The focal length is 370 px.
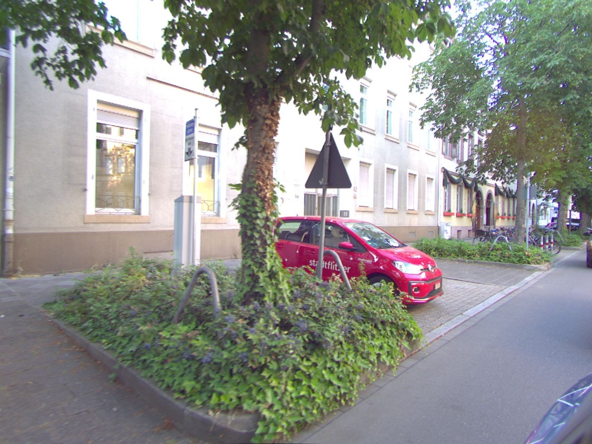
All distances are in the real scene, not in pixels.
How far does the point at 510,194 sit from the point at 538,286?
105ft

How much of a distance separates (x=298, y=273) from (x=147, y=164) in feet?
15.4

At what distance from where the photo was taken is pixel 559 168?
22.5 m

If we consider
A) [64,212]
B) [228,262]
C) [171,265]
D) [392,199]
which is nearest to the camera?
[171,265]

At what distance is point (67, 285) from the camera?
620 centimetres

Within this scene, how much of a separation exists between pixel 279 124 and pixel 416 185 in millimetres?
18403

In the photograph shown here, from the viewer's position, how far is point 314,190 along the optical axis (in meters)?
14.6

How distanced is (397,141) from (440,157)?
19.2ft

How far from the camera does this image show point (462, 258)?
13115 mm

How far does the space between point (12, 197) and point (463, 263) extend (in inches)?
483

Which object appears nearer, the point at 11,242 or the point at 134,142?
the point at 11,242

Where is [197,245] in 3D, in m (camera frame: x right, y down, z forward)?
(-1.83, 0.41, 6.73)

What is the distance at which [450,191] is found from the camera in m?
25.0

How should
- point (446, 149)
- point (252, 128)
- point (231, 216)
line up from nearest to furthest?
point (252, 128) → point (231, 216) → point (446, 149)

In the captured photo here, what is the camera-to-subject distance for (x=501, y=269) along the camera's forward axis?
11.2 m

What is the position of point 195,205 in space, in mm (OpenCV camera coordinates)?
(-1826, -288, 6522)

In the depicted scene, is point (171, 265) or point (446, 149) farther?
point (446, 149)

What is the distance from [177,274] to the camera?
18.8ft

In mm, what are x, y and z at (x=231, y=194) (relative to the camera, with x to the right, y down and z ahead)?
(-1905, -770, 10702)

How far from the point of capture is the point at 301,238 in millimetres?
7565

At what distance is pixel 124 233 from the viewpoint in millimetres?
8308

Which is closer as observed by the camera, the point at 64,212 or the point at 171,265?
the point at 171,265

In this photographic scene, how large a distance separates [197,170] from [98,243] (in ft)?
10.5
